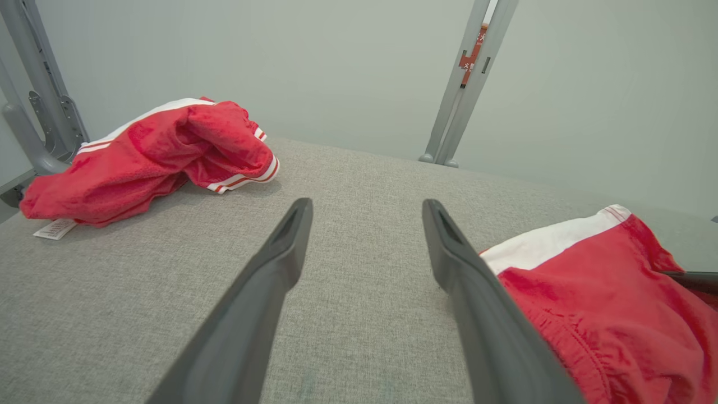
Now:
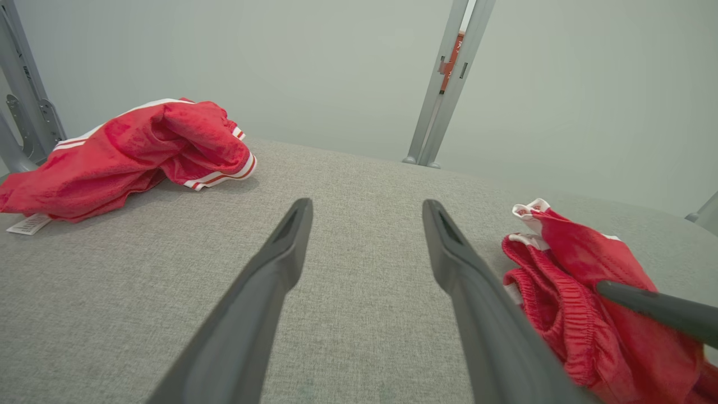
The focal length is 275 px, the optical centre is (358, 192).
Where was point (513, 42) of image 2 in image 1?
[539, 35]
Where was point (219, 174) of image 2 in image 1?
[241, 176]
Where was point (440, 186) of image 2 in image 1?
[464, 188]
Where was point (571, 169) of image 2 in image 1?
[595, 167]
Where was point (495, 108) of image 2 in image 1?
[518, 104]
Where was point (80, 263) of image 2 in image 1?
[107, 270]
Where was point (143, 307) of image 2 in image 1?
[172, 317]
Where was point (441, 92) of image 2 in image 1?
[462, 86]
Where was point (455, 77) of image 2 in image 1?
[477, 72]
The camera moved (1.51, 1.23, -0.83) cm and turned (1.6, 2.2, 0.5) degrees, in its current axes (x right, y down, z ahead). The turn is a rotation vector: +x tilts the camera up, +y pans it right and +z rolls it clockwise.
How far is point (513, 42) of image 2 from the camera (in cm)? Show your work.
In image 1: (539, 35)
Lens distortion: small
With the camera's turn undone = (539, 35) rotated by (-1.6, -2.2, -0.5) degrees = (520, 47)
Disparity in x = 520 − 513 = 7 px, too small to triangulate
Depth by eye ≈ 59.3 cm
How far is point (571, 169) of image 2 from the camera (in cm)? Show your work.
In image 1: (595, 167)
Lens distortion: too large to triangulate
Depth by eye ≈ 76.7 cm
